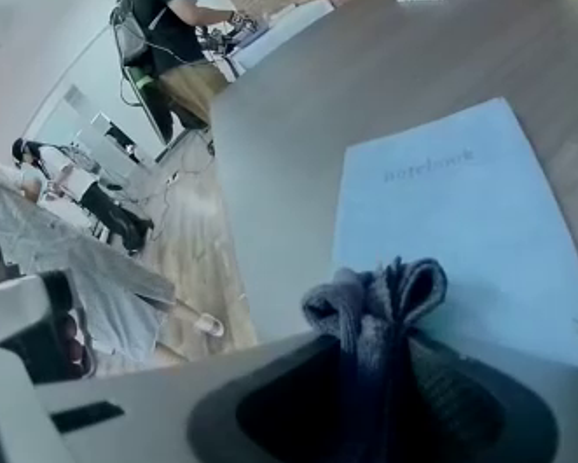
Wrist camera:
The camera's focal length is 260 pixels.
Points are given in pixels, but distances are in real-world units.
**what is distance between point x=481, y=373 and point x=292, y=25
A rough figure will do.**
164 cm

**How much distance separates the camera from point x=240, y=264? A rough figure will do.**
27 cm

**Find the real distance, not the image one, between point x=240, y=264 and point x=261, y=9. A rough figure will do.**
309 cm

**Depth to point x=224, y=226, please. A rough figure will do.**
194 cm

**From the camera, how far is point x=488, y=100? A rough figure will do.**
17 cm

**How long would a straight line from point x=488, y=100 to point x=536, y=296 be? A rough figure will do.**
18 cm

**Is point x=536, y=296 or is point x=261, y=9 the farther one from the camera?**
point x=261, y=9

